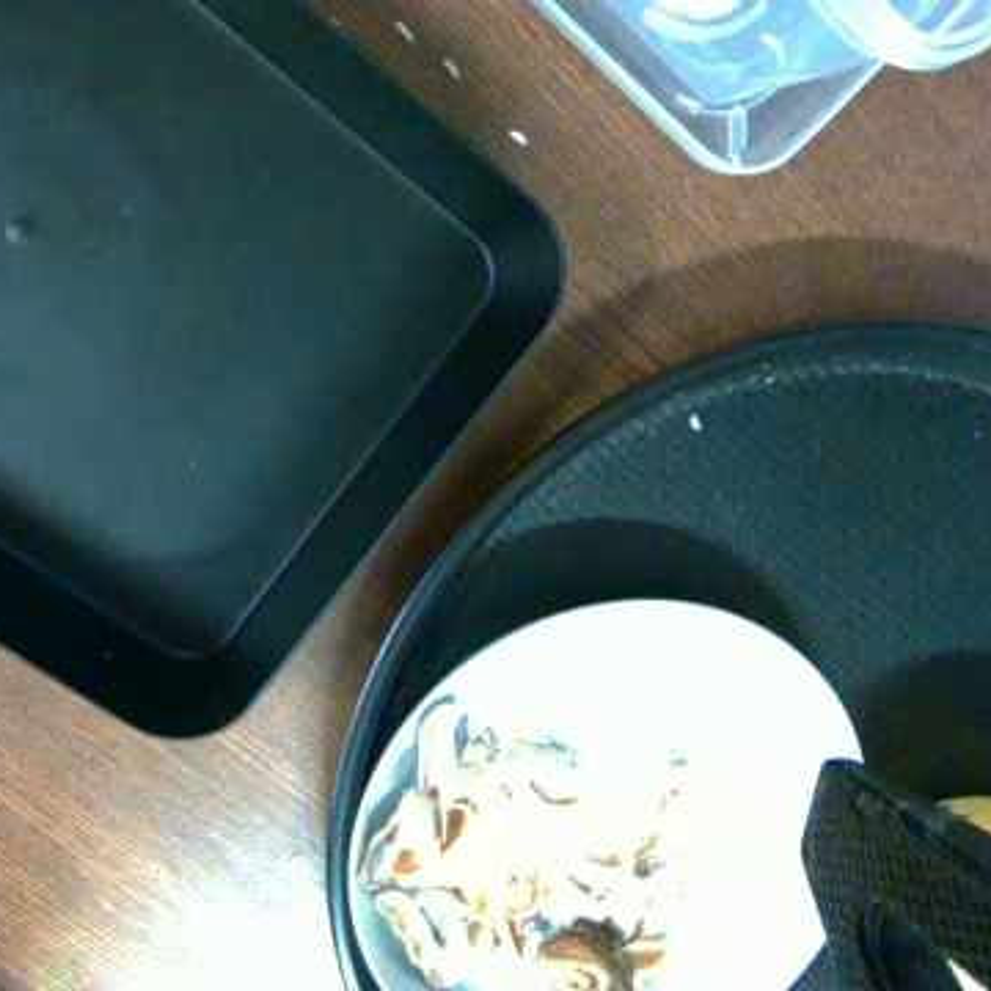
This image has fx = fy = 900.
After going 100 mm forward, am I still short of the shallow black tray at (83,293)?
Yes.
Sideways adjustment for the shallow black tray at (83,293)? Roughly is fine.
Maybe 91 mm left.
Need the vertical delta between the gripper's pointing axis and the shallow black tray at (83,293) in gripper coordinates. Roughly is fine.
Should be 9 mm up.
